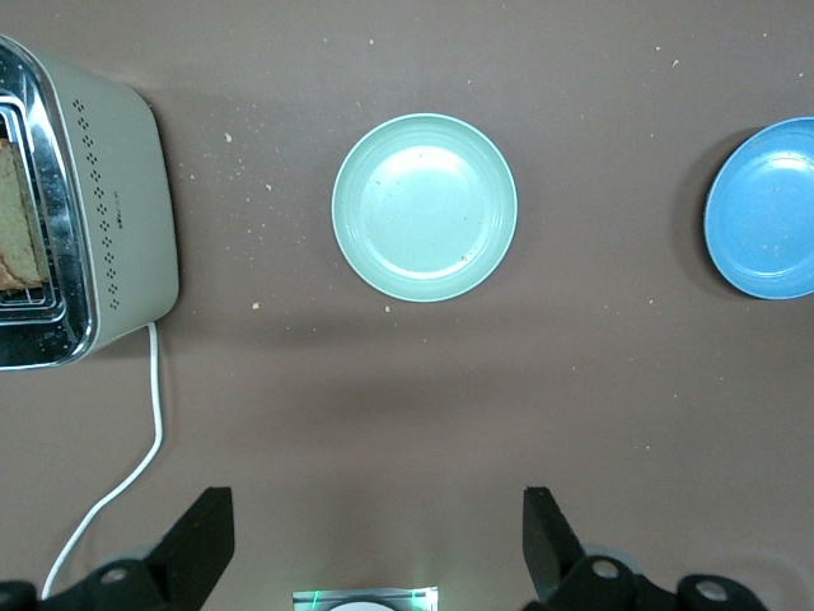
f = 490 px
The bread slice is the destination. Which way should the green plate seen at (425, 196) be pushed: left or right?
left
If the toaster stays put, must the gripper move to the right to align with it?
no
In the camera frame, which vertical direction should the end effector take to move away from the green plate seen at (425, 196): up or down?
down
With respect to the image's vertical axis, is the bread slice displaced down or up from the toaster?
down
To get the green plate seen at (425, 196) over to the bread slice, would it have to move closer to the camera or farther from the camera?
closer
